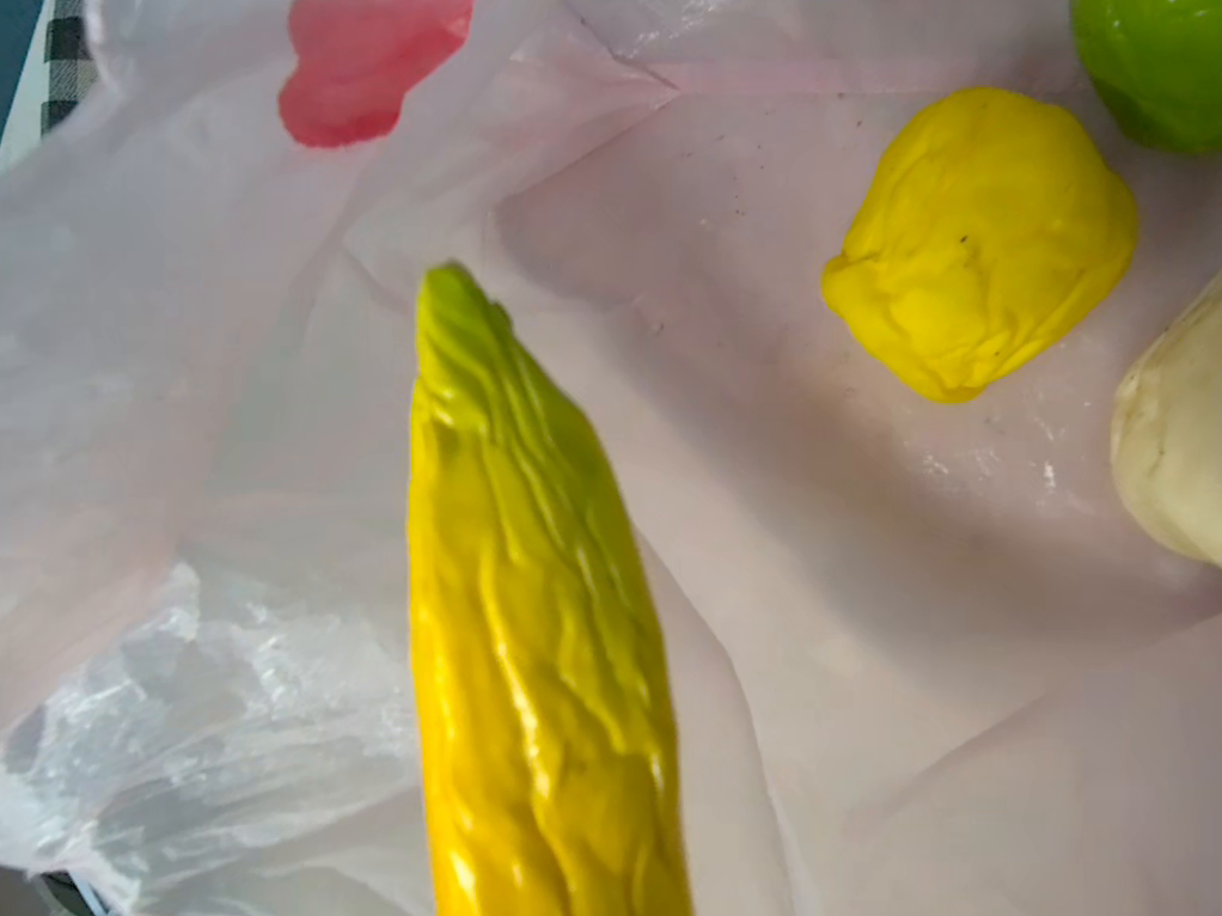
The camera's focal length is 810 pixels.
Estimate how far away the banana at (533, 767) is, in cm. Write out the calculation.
Physical span ~ 2.4 cm
Endpoints: (423, 777), (677, 755)
Span in pixels = sqrt((677 - 423)**2 + (777 - 755)**2) = 255 px
Distance from the camera = focal length * physical span / span in pixels = 810 * 2.4 / 255 = 7.6 cm
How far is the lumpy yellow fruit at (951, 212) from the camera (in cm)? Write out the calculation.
Physical span ~ 5.8 cm
Endpoints: (891, 143), (1062, 338)
Span in pixels = sqrt((1062 - 891)**2 + (338 - 143)**2) = 259 px
Distance from the camera = focal length * physical span / span in pixels = 810 * 5.8 / 259 = 18.1 cm
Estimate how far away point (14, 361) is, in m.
0.092
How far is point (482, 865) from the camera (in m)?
0.072
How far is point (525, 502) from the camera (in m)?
0.077
